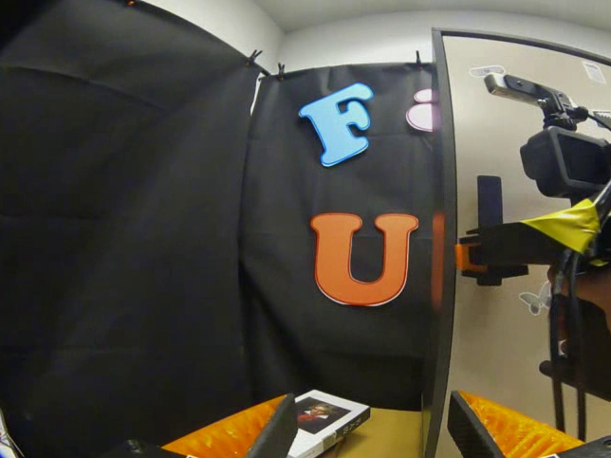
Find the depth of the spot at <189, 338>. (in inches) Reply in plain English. Relative to the camera, the spot at <189, 338> sits at a depth of 29.7 in.
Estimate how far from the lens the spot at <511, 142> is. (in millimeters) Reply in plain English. The spot at <511, 142> appears at a camera distance of 323 mm.
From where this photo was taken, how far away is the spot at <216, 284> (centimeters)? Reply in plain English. The distance between the lens and the spot at <216, 284> is 85.1 cm.
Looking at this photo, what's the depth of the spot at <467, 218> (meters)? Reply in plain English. Relative to the camera, the spot at <467, 218> sits at a depth of 0.331 m.
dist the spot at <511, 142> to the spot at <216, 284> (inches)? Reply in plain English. From the spot at <511, 142> to the spot at <216, 284> it is 32.0 in.
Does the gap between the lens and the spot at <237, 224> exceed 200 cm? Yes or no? No
